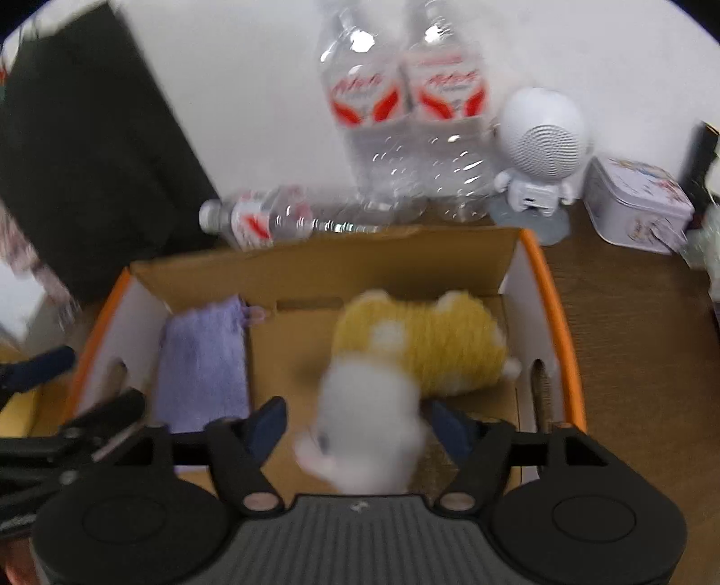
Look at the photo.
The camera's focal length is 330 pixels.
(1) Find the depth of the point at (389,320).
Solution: The camera is 0.182 m from the point at (389,320).
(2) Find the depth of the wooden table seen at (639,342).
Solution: The camera is 0.197 m from the wooden table seen at (639,342).
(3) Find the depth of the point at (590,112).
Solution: The camera is 0.212 m from the point at (590,112).
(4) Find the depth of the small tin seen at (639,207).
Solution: The camera is 0.207 m from the small tin seen at (639,207).
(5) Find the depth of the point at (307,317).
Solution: The camera is 0.267 m from the point at (307,317).
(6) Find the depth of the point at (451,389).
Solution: The camera is 0.173 m from the point at (451,389).
